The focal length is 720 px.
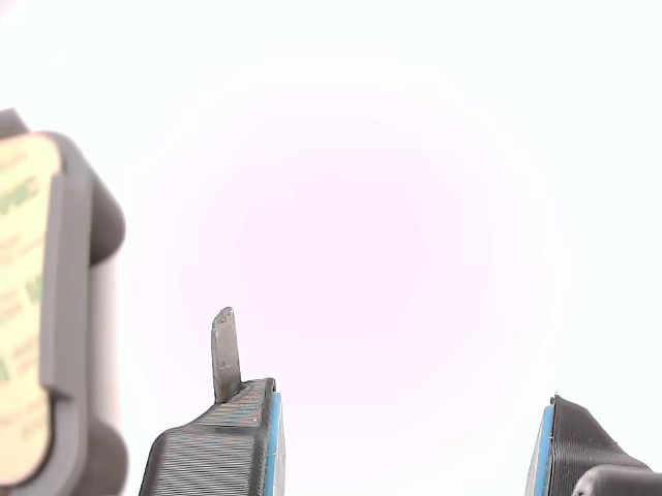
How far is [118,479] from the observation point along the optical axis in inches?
9.04
